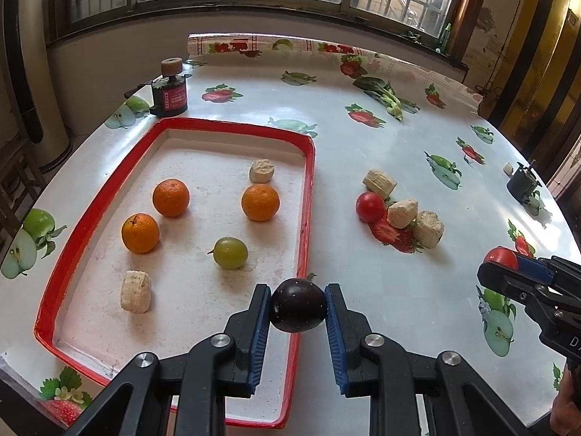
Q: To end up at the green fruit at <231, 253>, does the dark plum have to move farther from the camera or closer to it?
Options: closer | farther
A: farther
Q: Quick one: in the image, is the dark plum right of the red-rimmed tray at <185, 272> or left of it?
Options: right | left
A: right
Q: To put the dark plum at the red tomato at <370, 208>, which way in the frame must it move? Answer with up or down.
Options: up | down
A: up
